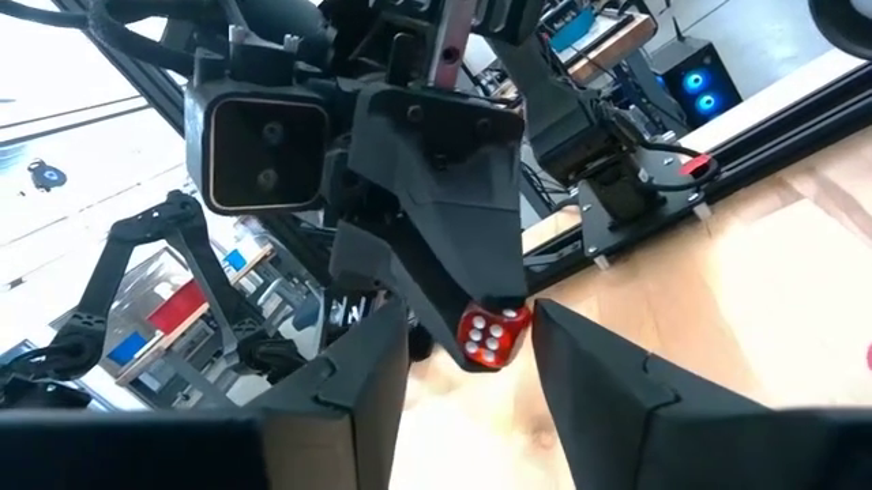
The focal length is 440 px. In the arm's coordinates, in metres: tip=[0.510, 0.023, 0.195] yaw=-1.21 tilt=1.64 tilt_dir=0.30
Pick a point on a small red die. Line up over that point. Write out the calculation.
Small red die: at (493, 338)
Going straight down, the gripper lands at: (486, 328)
Gap right in the picture ≈ -0.001 m
Gap up in the picture ≈ 0.000 m
Picture right, in the arm's axes = (cos(yaw), sin(yaw)) = (cos(-1.21), sin(-1.21)) = (0.353, -0.936)
Picture up, in the arm's axes = (-sin(yaw), cos(yaw)) = (0.936, 0.353)
Move = gap right * picture right + gap up * picture up = -0.001 * (0.353, -0.936) + 0.000 * (0.936, 0.353) = (0.000, 0.001) m
Target = tip + move = (0.510, 0.023) + (0.000, 0.001) = (0.510, 0.024) m
Distance to move = sqrt(0.000^2 + 0.001^2) = 0.001 m
Lined up before moving (within 0.02 m)? 0.001 < 0.02, so yes
